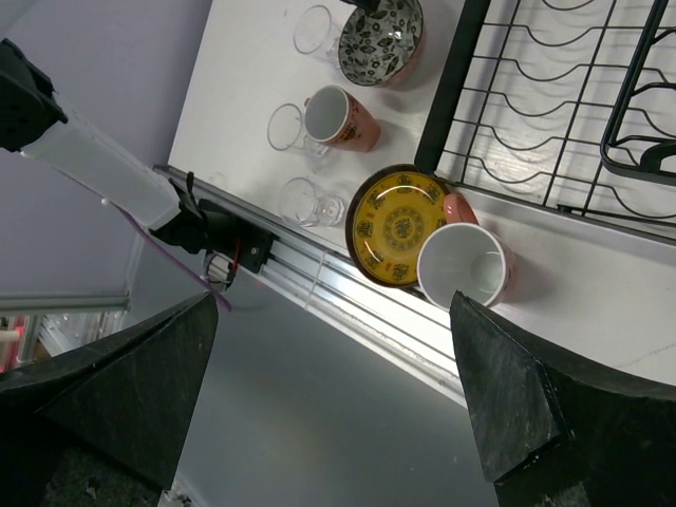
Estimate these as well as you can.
**Distance from camera: which is greater, pixel <615, 315> or pixel <440, 477>?**
Pixel <440, 477>.

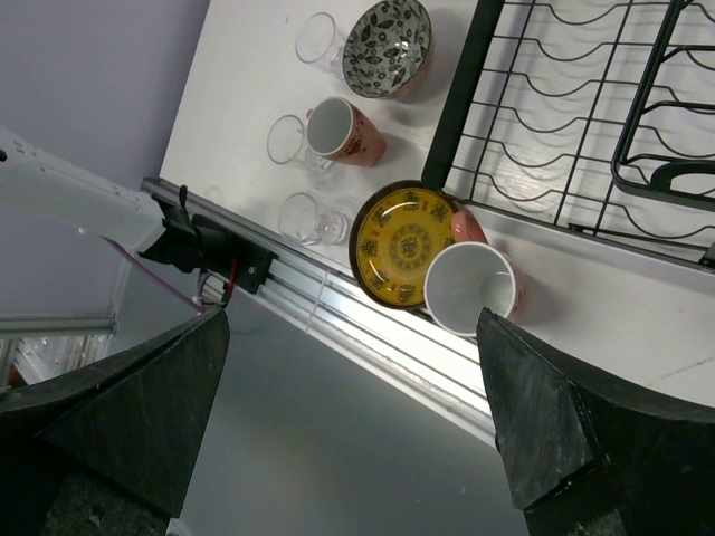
**Distance from camera: which is greater, pixel <140, 279> or pixel <407, 114>?**
Pixel <140, 279>.

